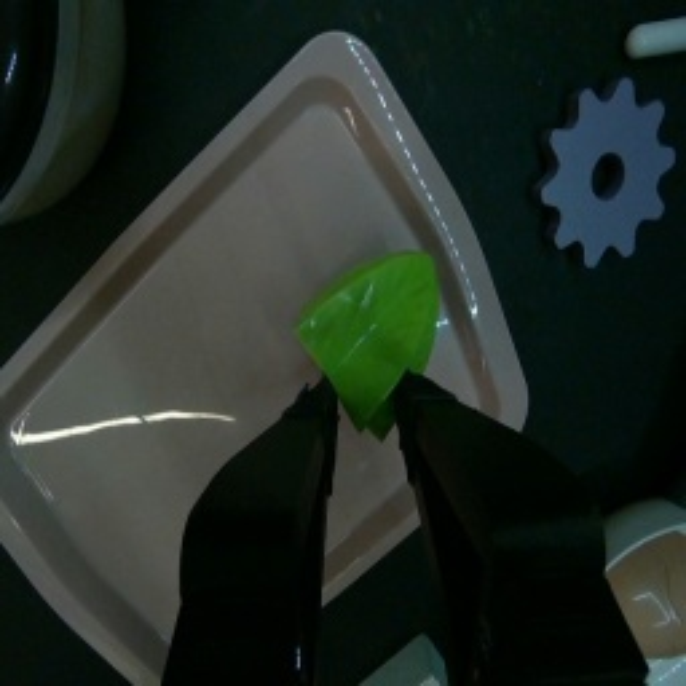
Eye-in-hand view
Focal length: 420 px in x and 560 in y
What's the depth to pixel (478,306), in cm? 17.4 cm from the camera.
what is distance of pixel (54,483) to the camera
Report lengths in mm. Approximately 168 mm.
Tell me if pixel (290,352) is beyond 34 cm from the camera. no
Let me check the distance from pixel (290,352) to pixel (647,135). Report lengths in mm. Around 154 mm.
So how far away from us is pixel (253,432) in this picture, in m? 0.174 m, roughly.
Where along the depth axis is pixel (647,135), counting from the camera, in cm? Roughly 16.3 cm from the viewpoint.
